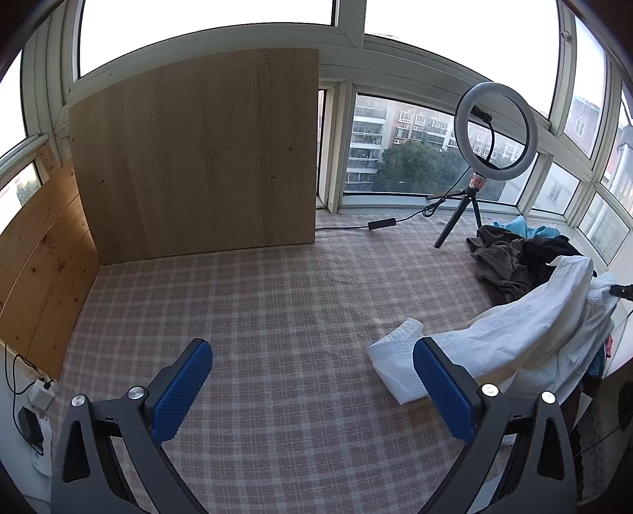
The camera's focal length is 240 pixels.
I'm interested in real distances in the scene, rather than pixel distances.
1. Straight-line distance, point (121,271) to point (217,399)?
15 in
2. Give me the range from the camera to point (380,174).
25 in
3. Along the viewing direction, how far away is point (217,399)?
12 in
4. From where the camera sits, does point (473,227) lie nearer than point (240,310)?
no
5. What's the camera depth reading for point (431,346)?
4 in
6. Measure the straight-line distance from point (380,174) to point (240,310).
20 in
